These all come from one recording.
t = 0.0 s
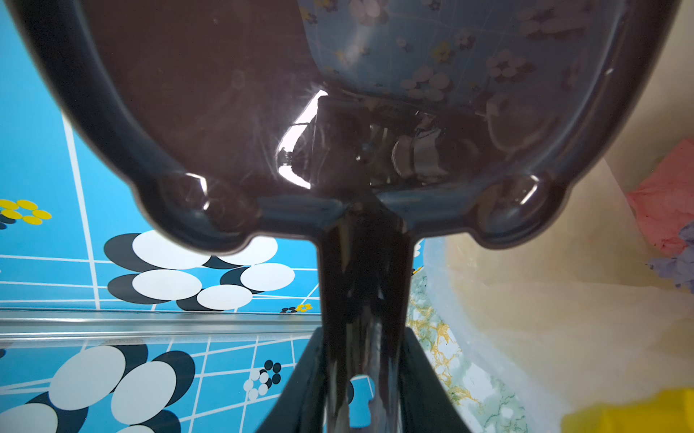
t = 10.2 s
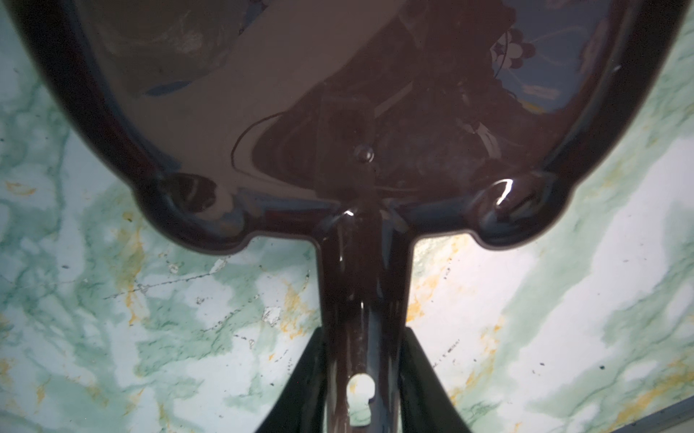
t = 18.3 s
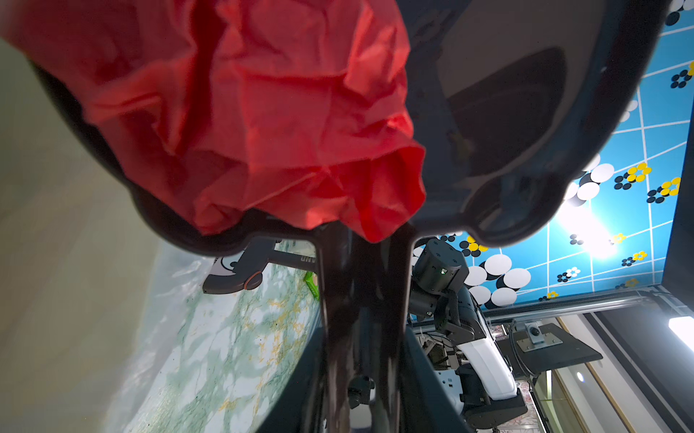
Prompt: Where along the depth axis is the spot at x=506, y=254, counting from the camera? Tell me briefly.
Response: Maybe 695 millimetres.

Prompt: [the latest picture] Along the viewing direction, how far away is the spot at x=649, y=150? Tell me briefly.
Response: Estimated at 543 millimetres.

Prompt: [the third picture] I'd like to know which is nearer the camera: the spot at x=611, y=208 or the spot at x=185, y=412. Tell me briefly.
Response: The spot at x=185, y=412, by the look of it.

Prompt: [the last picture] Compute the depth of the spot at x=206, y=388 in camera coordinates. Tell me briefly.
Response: About 353 millimetres from the camera.

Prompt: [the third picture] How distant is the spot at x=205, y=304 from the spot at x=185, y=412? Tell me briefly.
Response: Roughly 126 millimetres.

